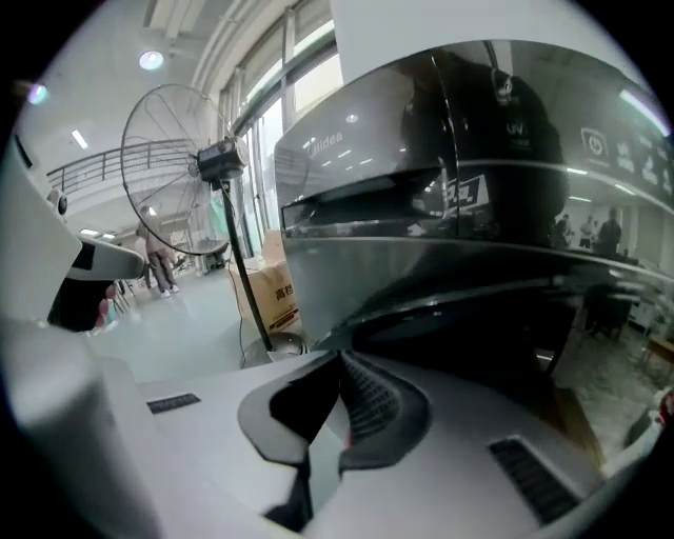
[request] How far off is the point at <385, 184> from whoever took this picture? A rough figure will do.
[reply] approx. 0.10m
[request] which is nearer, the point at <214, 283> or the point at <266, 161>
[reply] the point at <266, 161>
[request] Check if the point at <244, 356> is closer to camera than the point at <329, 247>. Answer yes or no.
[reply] no
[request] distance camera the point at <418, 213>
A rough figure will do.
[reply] approx. 0.09m
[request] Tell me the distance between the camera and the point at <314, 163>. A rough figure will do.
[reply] approx. 0.13m
